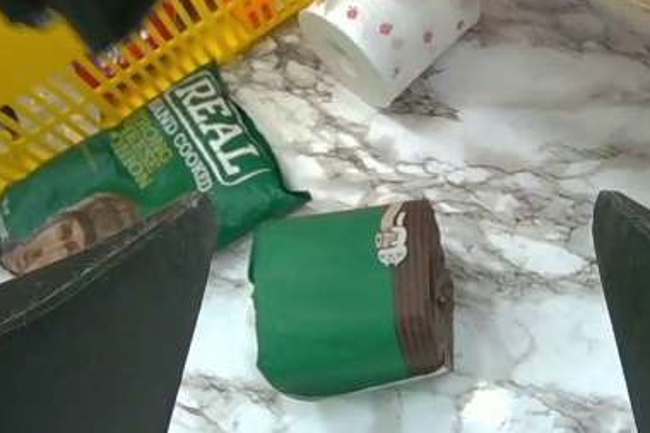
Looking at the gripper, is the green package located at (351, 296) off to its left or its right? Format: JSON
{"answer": "left"}
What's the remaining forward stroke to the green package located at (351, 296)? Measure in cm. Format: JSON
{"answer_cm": 9.8}
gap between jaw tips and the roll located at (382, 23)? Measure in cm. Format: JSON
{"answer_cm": 37.4}
